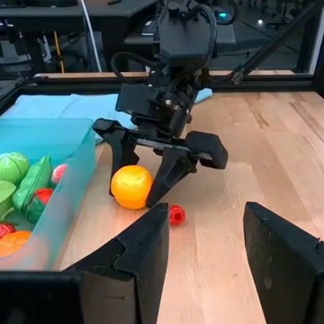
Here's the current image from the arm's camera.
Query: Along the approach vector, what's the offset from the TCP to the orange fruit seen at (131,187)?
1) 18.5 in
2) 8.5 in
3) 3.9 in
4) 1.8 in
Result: 2) 8.5 in
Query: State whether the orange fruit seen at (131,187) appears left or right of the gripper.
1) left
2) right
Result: 1) left
